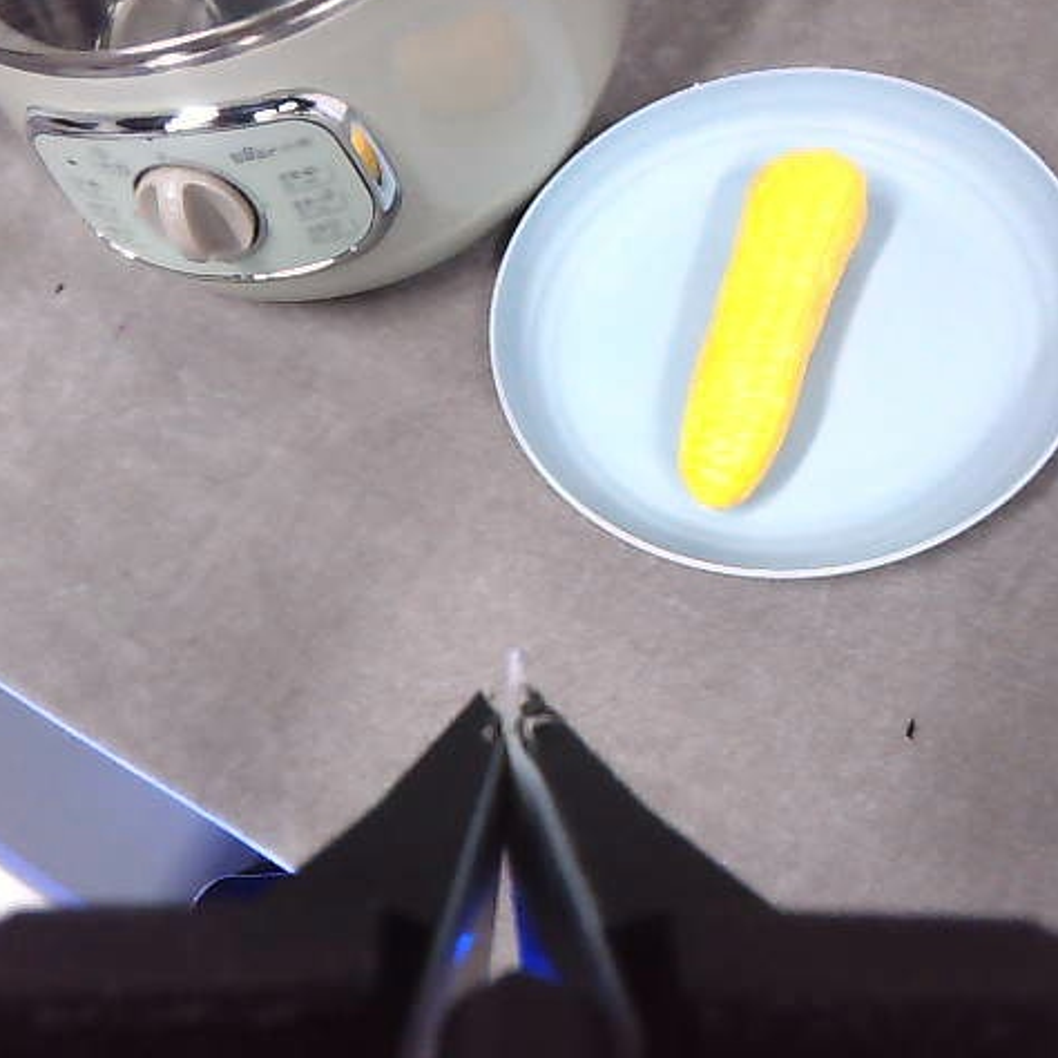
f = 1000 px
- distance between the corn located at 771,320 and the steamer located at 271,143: 168 millimeters
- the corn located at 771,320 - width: 36 millimeters
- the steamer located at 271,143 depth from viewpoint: 313 millimeters
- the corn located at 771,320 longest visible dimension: 131 millimeters
